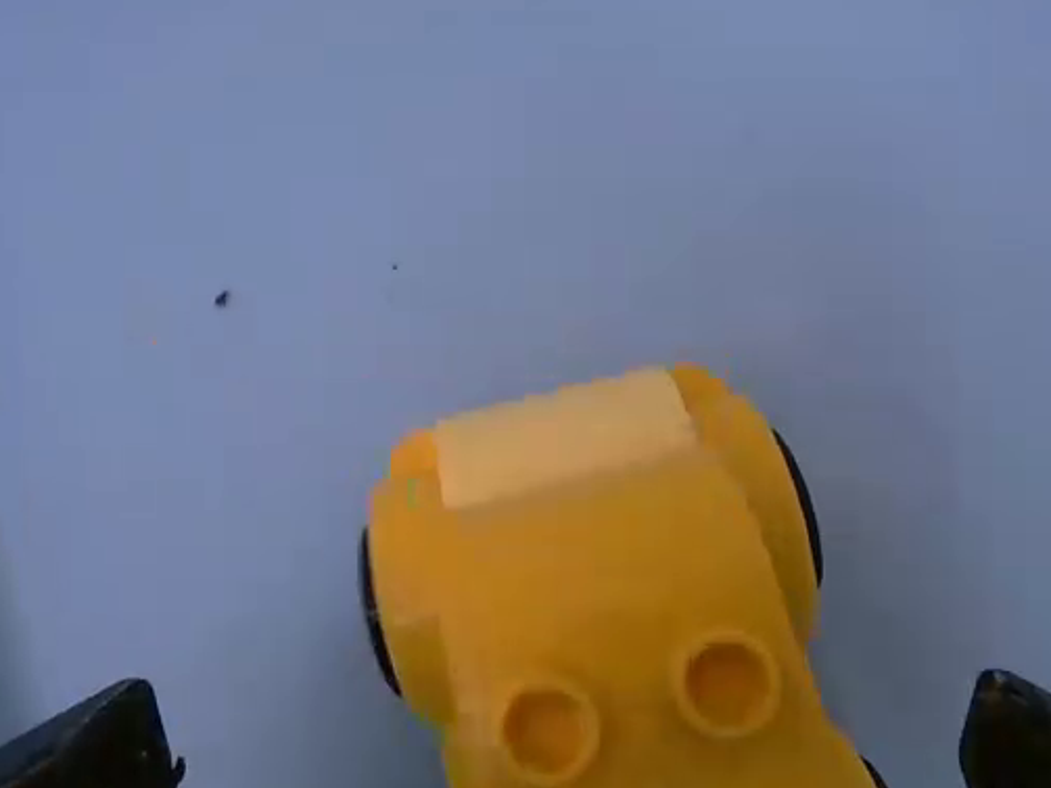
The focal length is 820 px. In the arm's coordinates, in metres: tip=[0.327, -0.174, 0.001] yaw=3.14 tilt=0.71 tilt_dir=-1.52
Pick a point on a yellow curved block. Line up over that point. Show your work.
Yellow curved block: pixel (596, 584)
Going straight down, the gripper lands at: (566, 722)
Error right in the image ≈ 0.004 m
Error up in the image ≈ 0.014 m
Image right, in the arm's axes = (cos(yaw), sin(yaw)) = (cos(3.14), sin(3.14)) = (-1.000, 0.002)
Image up, in the arm's axes = (-sin(yaw), cos(yaw)) = (-0.002, -1.000)
Move = error right * image right + error up * image up = 0.004 * (-1.000, 0.002) + 0.014 * (-0.002, -1.000) = (-0.004, -0.014) m
Target = tip + move = (0.327, -0.174) + (-0.004, -0.014) = (0.323, -0.188) m
Distance to move = sqrt((-0.004)^2 + (-0.014)^2) = 0.015 m
Lined up before the move (within 0.02 m)? 0.015 < 0.02, so yes
